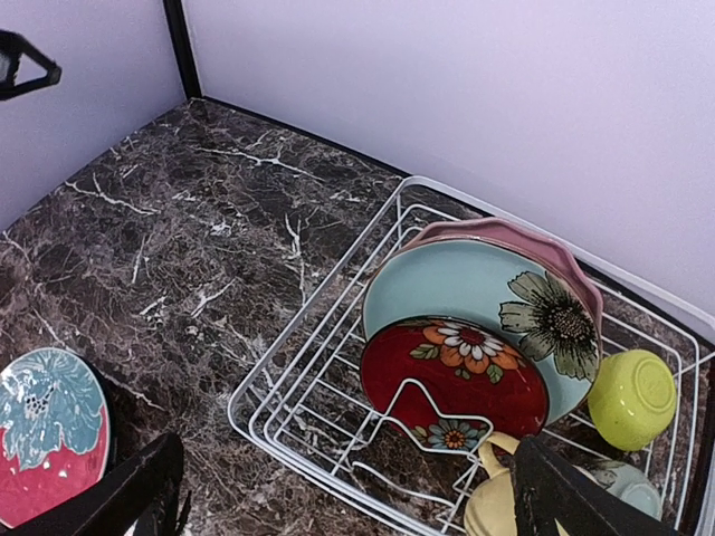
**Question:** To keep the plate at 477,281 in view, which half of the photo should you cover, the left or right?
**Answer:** left

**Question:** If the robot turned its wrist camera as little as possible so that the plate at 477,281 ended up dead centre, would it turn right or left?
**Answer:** right

